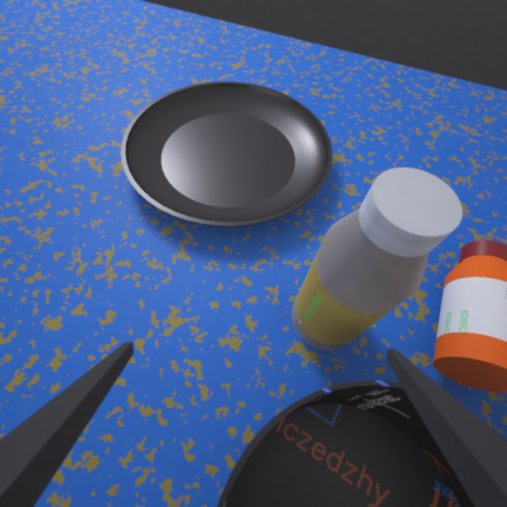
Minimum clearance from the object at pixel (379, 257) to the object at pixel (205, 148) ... 2.1 inches
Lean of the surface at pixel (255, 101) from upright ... 64 deg
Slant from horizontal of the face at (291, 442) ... 0 deg
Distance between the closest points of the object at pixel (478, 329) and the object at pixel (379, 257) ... 1.7 inches
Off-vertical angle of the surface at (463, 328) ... 38 deg
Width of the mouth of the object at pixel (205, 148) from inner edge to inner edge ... 6.9 inches
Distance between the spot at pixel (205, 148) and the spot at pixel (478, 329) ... 9.7 inches
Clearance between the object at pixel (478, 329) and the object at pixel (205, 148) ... 4.3 inches
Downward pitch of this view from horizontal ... 59 deg
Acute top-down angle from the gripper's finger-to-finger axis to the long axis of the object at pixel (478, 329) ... 67 deg
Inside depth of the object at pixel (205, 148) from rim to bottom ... 0.6 inches
